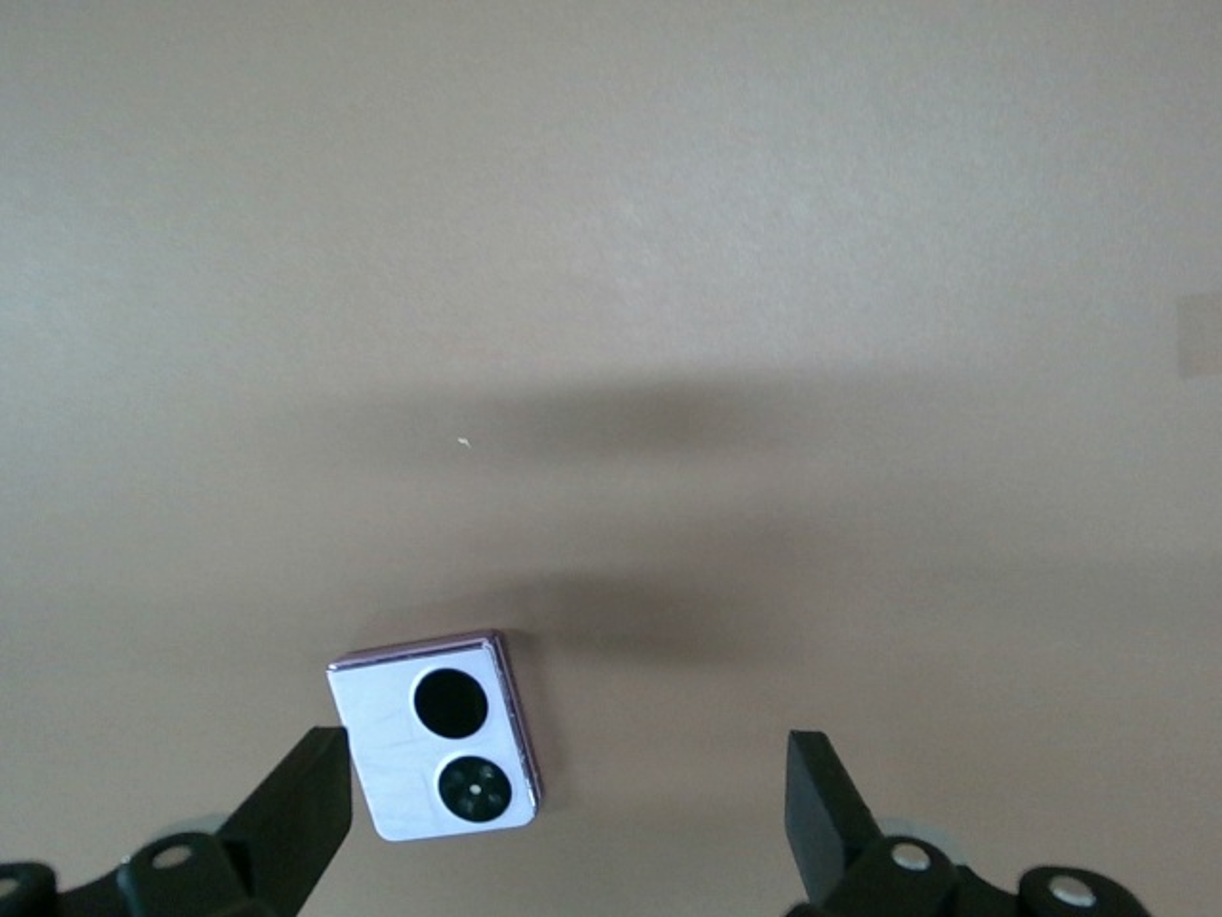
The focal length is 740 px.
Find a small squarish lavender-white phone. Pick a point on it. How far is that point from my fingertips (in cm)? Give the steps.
Where the fingertips would meet: at (570, 746), depth ≈ 16.4 cm
Small squarish lavender-white phone: at (430, 711), depth ≈ 30.5 cm
Forward = object depth - fingertip depth = 30.5 - 16.4 = 14.1 cm
Right of the fingertips ≈ -6.7 cm
Down from the fingertips ≈ 3.9 cm
Straight-line distance = sqrt(forward^2 + right^2 + down^2) = sqrt(14.1^2 + (-6.7)^2 + 3.9^2) = 16.1 cm
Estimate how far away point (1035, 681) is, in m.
0.292
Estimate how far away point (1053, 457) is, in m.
0.275
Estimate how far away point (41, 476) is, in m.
0.319
